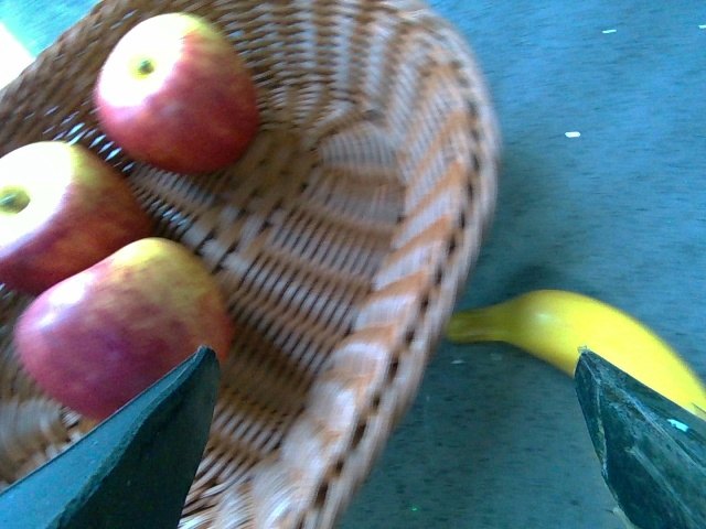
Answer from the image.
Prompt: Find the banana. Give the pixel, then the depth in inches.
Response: column 574, row 332, 7.8 inches

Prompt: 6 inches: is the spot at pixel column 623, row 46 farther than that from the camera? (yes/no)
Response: yes

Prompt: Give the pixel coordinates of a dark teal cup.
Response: There isn't a dark teal cup in this view.

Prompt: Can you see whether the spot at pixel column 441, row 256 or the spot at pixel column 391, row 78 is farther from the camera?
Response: the spot at pixel column 391, row 78

